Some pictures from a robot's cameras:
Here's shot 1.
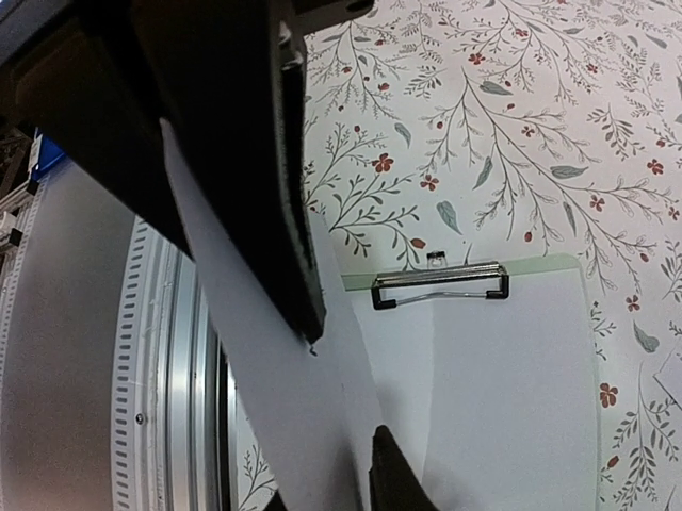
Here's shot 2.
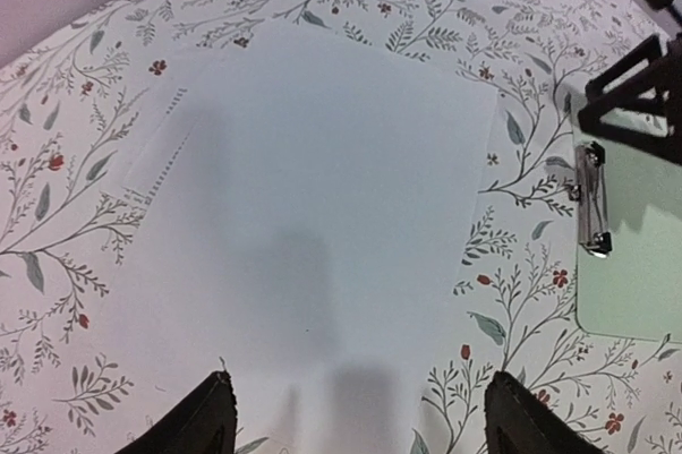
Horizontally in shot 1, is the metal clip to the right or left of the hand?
right

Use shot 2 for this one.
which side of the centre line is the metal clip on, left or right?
right

